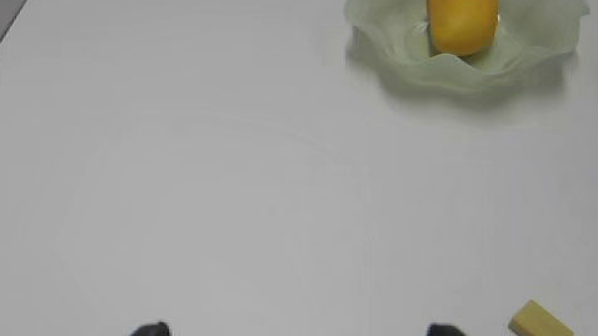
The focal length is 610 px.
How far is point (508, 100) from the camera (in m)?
0.540
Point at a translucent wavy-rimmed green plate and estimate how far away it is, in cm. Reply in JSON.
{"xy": [382, 13], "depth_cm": 59.5}
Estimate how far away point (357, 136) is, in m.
0.511
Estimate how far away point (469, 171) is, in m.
0.484
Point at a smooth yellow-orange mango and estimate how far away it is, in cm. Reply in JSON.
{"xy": [463, 8], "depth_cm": 54.8}
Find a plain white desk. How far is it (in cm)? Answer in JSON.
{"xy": [195, 176], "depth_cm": 48.1}
